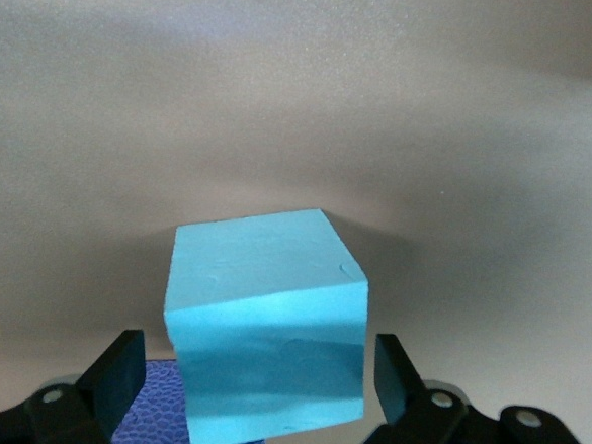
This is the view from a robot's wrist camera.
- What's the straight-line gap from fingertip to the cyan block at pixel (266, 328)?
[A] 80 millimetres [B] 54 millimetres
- B
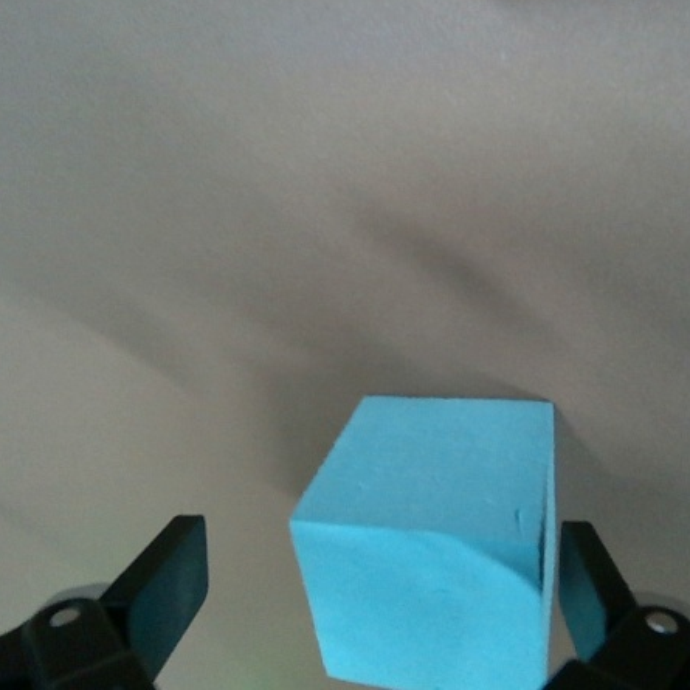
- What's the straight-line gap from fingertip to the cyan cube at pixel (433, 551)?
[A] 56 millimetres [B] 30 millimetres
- B
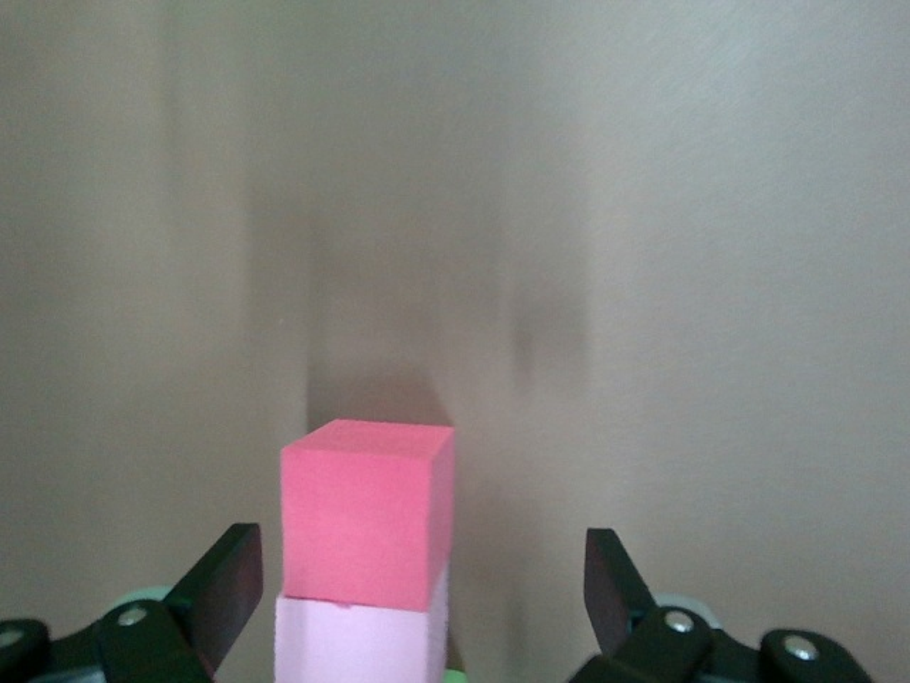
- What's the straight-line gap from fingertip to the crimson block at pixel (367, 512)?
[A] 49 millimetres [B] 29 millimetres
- A
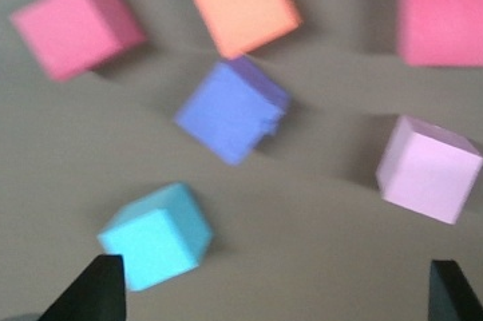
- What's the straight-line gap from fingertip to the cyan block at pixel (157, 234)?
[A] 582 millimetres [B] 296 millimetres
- B
